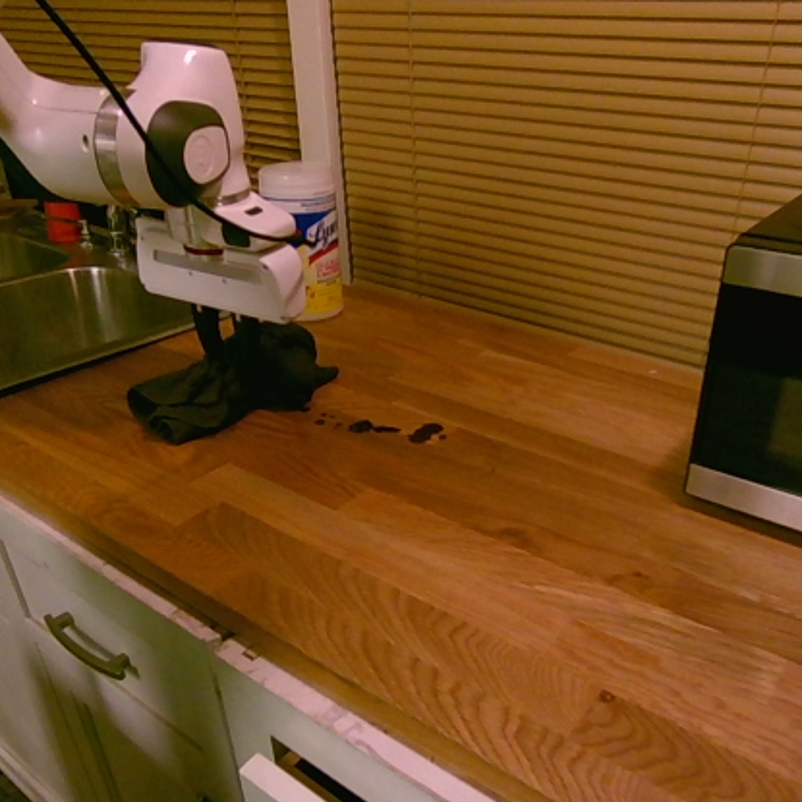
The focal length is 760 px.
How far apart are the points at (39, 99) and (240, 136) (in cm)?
16.8
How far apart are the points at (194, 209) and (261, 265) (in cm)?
7.9
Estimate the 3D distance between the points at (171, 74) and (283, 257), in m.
0.180
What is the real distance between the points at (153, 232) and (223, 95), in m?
0.176
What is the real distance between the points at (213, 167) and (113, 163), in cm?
8.2
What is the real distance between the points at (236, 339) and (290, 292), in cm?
10.6
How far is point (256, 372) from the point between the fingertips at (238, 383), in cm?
3.1
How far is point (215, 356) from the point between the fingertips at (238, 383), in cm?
4.1
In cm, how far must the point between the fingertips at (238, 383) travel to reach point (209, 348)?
5.1
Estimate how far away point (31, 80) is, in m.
0.622
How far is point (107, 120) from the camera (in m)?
0.610
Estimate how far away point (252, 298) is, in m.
0.779
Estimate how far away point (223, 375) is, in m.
0.872
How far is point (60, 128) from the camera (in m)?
0.619
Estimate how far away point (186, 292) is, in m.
0.816
